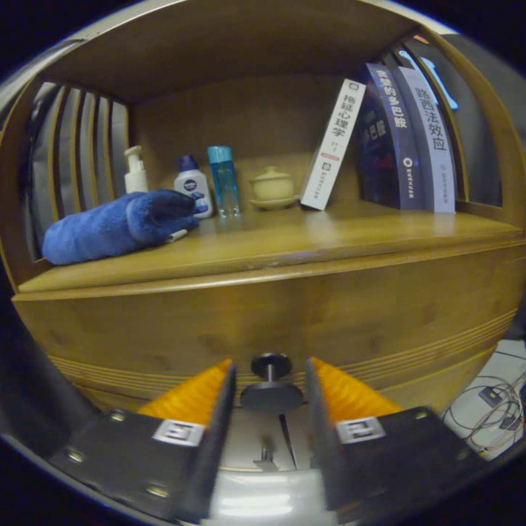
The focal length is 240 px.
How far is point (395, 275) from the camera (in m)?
0.13
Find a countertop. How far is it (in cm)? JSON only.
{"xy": [311, 237], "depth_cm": 17.0}
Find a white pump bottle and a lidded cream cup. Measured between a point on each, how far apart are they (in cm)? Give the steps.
White pump bottle: pixel (135, 170), depth: about 34.2 cm
Lidded cream cup: pixel (273, 187), depth: about 34.7 cm
Offset across the image: about 25.6 cm
Depth offset = 34.7 - 34.2 = 0.5 cm
Straight-line distance = sqrt(offset across the image^2 + depth offset^2) = sqrt(25.6^2 + 0.5^2) = 25.6 cm
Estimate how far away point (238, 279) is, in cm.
13.3
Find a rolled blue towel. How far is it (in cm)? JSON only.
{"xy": [117, 226], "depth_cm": 18.1}
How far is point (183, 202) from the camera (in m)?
0.27
